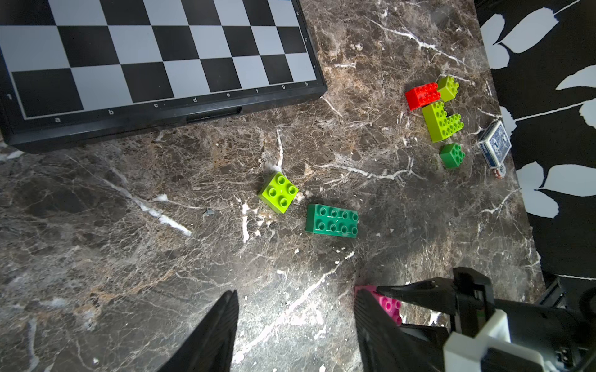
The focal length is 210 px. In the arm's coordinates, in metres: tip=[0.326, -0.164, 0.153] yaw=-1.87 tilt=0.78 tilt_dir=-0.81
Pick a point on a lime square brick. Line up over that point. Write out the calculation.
Lime square brick: at (278, 192)
Where the gripper would land: (235, 256)
Error right in the picture ~ 0.038 m
Error up in the picture ~ 0.062 m
Picture right, in the arm's axes = (cos(yaw), sin(yaw)) = (cos(-1.87), sin(-1.87)) = (-0.295, -0.956)
Picture up, in the arm's axes = (-sin(yaw), cos(yaw)) = (0.956, -0.295)
Move = error right * picture right + error up * picture up = 0.038 * (-0.295, -0.956) + 0.062 * (0.956, -0.295) = (0.048, -0.055) m
Goal = tip + move = (0.326, -0.164) + (0.048, -0.055) = (0.374, -0.219) m
Length of the move = sqrt(0.048**2 + (-0.055)**2) = 0.073 m
Already lined up (within 0.02 m)? 0.073 >= 0.02, so no
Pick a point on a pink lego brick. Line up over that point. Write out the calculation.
Pink lego brick: at (390, 304)
Where the gripper would land: (235, 256)
Error right in the picture ~ 0.170 m
Error up in the picture ~ -0.055 m
Picture right, in the arm's axes = (cos(yaw), sin(yaw)) = (cos(-1.87), sin(-1.87)) = (-0.295, -0.956)
Picture up, in the arm's axes = (-sin(yaw), cos(yaw)) = (0.956, -0.295)
Move = error right * picture right + error up * picture up = 0.170 * (-0.295, -0.956) + (-0.055) * (0.956, -0.295) = (-0.103, -0.146) m
Goal = tip + move = (0.326, -0.164) + (-0.103, -0.146) = (0.223, -0.310) m
Length of the move = sqrt((-0.103)**2 + (-0.146)**2) = 0.179 m
Already lined up (within 0.02 m)? 0.179 >= 0.02, so no
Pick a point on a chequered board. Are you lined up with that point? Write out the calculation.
Chequered board: at (92, 55)
Where the gripper would land: (235, 256)
Error right in the picture ~ -0.124 m
Error up in the picture ~ 0.154 m
Picture right, in the arm's axes = (cos(yaw), sin(yaw)) = (cos(-1.87), sin(-1.87)) = (-0.295, -0.956)
Picture up, in the arm's axes = (-sin(yaw), cos(yaw)) = (0.956, -0.295)
Move = error right * picture right + error up * picture up = -0.124 * (-0.295, -0.956) + 0.154 * (0.956, -0.295) = (0.184, 0.073) m
Goal = tip + move = (0.326, -0.164) + (0.184, 0.073) = (0.510, -0.091) m
Length of the move = sqrt(0.184**2 + 0.073**2) = 0.198 m
Lined up (within 0.02 m)? 0.198 >= 0.02, so no
